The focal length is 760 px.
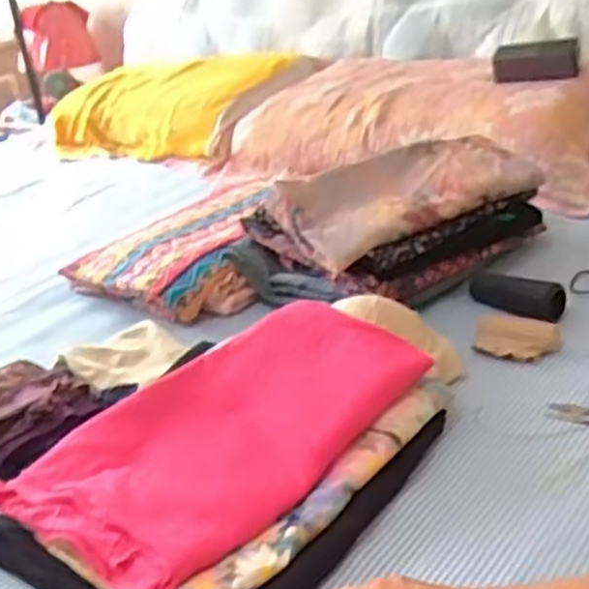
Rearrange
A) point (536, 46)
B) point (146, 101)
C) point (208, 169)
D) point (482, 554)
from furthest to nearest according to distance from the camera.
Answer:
point (146, 101), point (208, 169), point (536, 46), point (482, 554)

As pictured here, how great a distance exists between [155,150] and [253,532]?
1092mm

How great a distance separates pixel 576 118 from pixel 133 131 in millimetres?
923

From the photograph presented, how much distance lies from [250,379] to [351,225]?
9.55 inches

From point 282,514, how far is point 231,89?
3.695 feet

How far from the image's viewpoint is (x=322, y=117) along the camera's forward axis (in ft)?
4.302

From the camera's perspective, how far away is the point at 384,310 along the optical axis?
732mm

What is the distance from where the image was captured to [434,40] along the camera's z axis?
1.483 meters

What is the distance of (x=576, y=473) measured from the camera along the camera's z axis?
0.608m

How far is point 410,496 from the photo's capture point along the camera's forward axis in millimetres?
599

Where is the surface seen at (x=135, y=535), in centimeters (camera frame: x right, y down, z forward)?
(-10.8, 16.4, 52.5)

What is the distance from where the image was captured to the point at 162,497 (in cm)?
56.5

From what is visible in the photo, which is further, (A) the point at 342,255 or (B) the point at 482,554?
(A) the point at 342,255

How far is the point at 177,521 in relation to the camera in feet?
1.760

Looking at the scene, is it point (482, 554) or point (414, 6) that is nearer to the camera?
point (482, 554)

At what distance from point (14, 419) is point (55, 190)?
0.984 m

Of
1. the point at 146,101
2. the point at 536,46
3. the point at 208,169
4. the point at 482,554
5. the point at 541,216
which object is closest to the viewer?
the point at 482,554

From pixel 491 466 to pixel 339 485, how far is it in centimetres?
13.6

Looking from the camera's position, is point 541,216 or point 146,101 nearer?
point 541,216

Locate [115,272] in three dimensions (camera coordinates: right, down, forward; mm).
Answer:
(-221, -28, 954)

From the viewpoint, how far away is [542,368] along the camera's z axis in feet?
2.367

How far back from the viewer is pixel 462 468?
2.045 feet

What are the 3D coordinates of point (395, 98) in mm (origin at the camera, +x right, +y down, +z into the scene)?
(163, -318, 1236)
